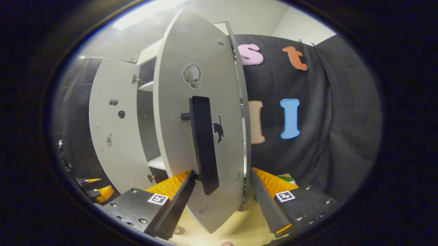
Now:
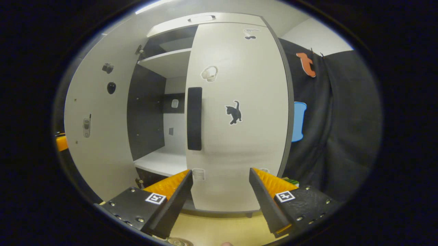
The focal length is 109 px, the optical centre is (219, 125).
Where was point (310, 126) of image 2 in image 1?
[307, 121]
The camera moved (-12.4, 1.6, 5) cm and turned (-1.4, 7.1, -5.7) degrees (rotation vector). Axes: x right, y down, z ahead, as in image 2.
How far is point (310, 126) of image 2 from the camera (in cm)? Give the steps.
Match in image 1: (307, 121)
Lens distortion: too large to triangulate
Depth ~ 56.2 cm
